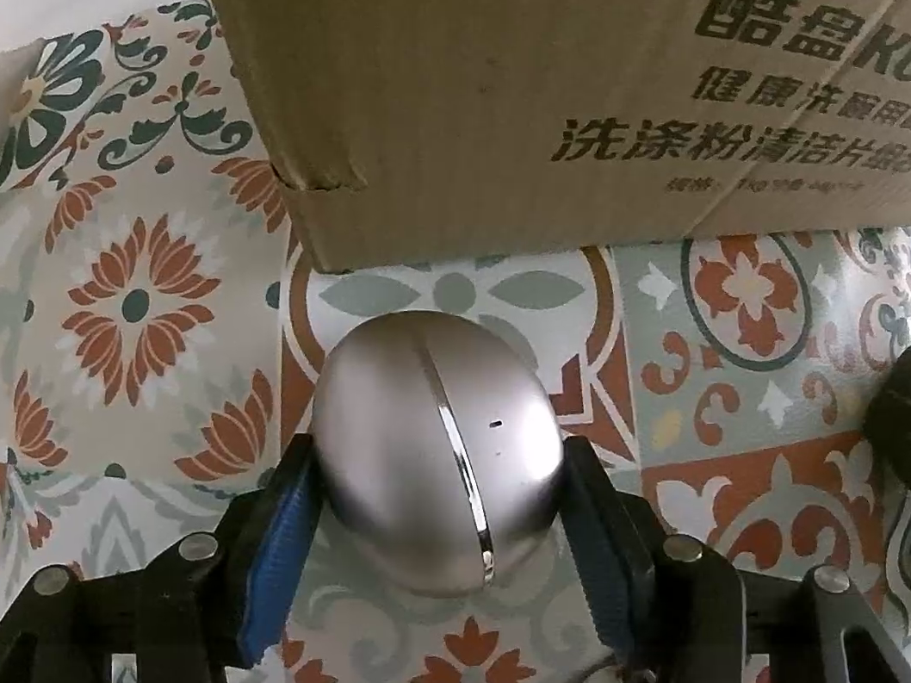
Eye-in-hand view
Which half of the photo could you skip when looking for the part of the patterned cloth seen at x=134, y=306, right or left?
right
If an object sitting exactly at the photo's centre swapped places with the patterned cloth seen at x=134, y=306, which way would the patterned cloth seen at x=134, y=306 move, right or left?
right
